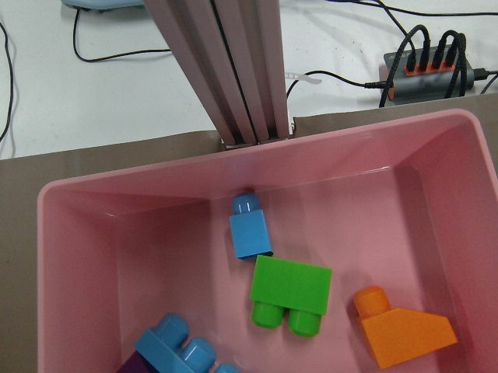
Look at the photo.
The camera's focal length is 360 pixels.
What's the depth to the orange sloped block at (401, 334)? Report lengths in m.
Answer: 0.278 meters
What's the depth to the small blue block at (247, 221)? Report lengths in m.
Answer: 0.321 meters
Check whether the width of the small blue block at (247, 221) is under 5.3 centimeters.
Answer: Yes
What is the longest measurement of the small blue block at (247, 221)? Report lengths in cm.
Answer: 5.9 centimeters
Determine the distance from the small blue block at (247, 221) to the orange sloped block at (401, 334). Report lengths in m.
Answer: 0.152 meters
